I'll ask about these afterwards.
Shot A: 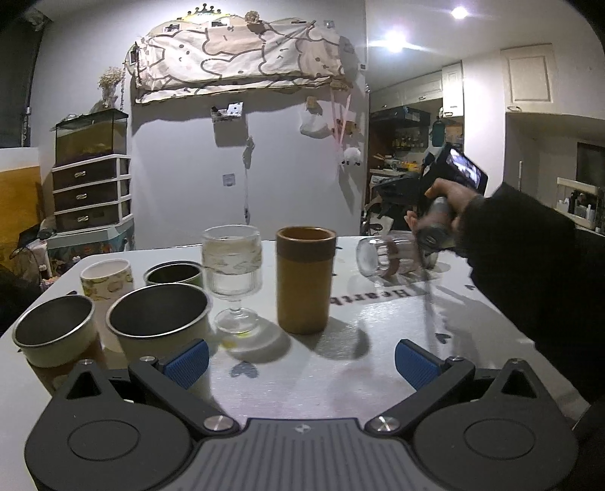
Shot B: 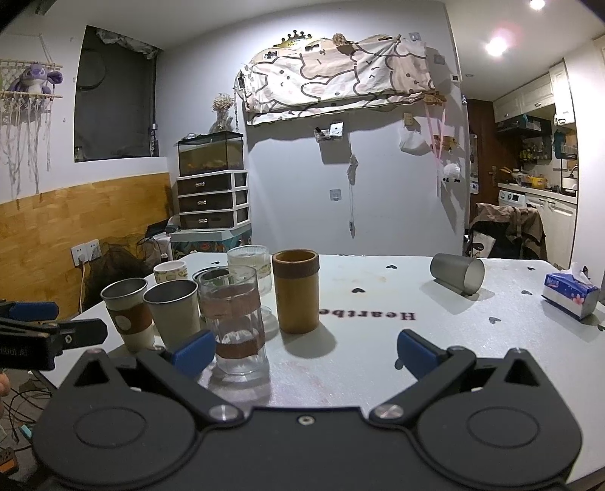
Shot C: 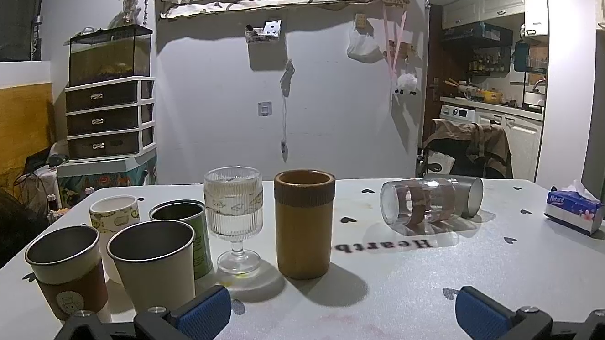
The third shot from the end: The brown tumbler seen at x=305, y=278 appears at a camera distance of 13 inches.
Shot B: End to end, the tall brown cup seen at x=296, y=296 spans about 5 inches.
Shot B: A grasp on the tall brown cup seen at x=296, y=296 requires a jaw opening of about 3 inches.
